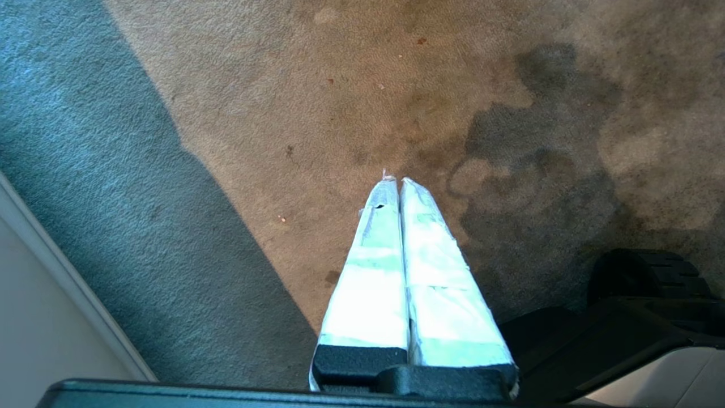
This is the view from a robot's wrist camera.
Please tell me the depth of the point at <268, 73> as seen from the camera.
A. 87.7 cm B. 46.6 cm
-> B
